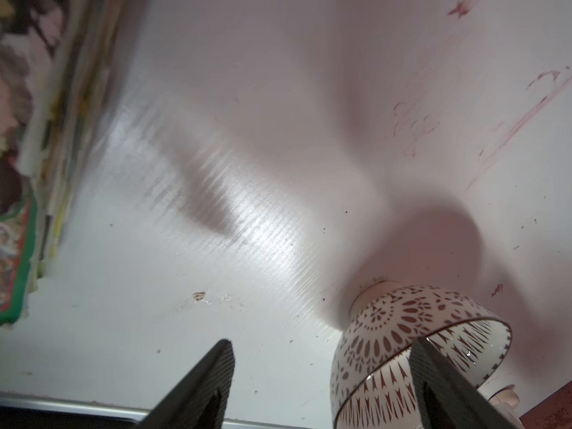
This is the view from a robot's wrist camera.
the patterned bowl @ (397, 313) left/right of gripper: Right
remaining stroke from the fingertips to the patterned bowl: 1.1 inches
